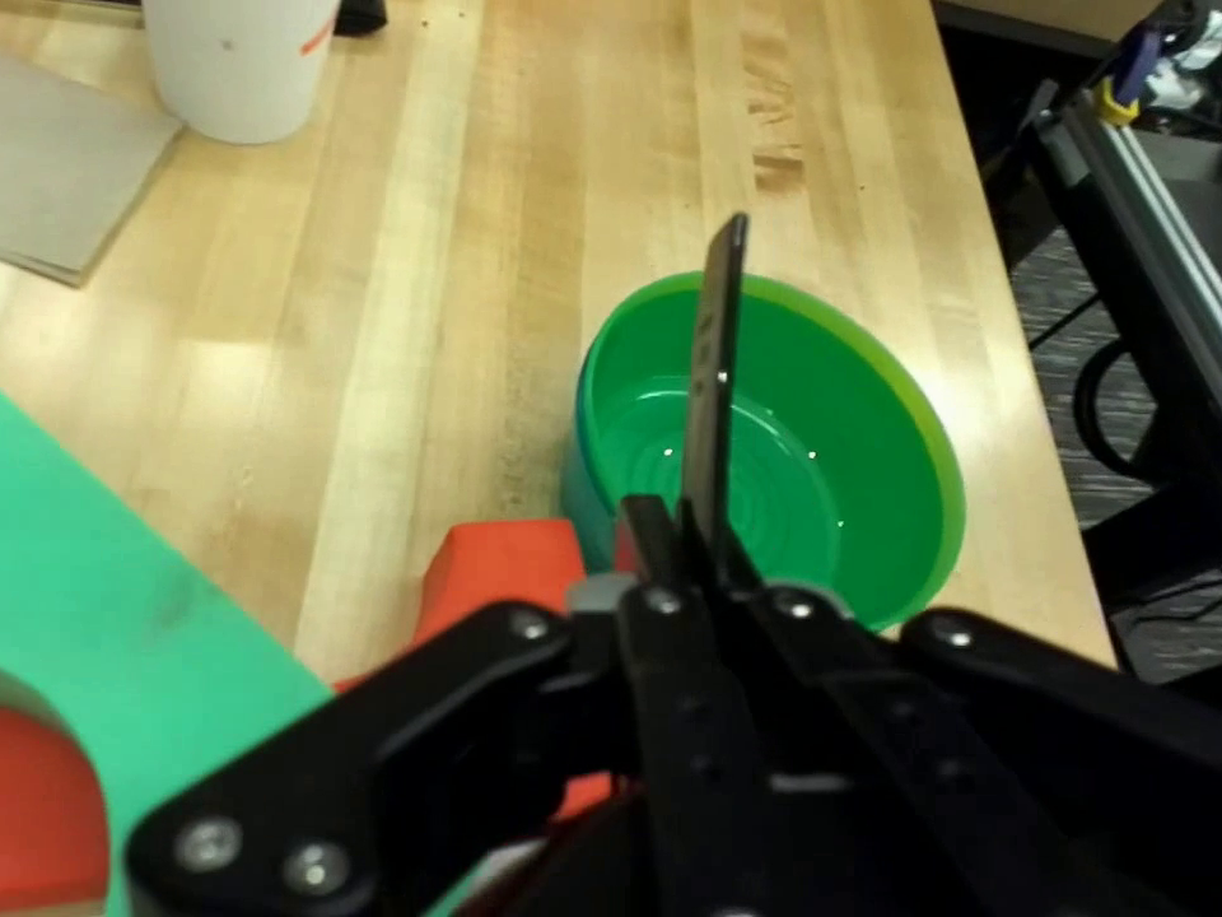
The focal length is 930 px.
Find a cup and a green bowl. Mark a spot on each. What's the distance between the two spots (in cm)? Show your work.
Cup: at (238, 49), depth ≈ 31.1 cm
Green bowl: at (844, 473), depth ≈ 31.6 cm
Difference in the image plane ≈ 24.8 cm
Depth difference = 31.6 − 31.1 = 0.5 cm
Total distance = √(difference in the image plane² + depth difference²) = √(24.8² + 0.5²) = 24.8 cm
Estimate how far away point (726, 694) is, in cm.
9.9
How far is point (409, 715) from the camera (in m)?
0.100
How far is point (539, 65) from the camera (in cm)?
42.8
